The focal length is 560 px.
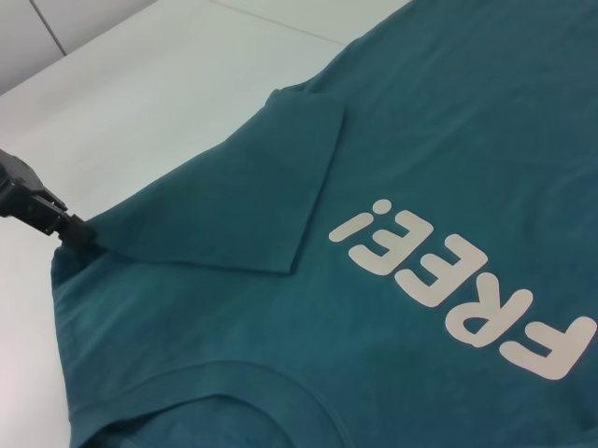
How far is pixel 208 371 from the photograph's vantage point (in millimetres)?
346

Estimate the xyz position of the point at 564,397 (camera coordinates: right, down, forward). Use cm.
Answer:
(12.7, 8.4, 28.1)

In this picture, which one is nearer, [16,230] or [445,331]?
[445,331]

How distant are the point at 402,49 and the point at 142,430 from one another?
1.258 feet

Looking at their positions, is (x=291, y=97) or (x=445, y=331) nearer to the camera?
(x=445, y=331)

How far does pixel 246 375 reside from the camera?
1.108 feet

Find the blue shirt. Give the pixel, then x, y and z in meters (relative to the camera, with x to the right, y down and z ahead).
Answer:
(448, 112), at (0.113, -0.089, 0.446)

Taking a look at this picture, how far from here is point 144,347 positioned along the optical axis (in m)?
0.372

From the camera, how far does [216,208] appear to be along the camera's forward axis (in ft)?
1.446

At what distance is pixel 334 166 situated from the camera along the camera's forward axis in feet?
1.445

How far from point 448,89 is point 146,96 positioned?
0.320 m

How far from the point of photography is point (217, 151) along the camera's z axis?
1.593 ft

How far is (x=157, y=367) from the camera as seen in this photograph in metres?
0.358

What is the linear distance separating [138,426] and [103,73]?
46.8 centimetres

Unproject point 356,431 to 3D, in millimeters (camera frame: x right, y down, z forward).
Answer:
(27, 108, 299)

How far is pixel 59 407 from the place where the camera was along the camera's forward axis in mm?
365

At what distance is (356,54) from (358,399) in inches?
13.27

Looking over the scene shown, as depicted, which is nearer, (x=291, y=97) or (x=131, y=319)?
(x=131, y=319)
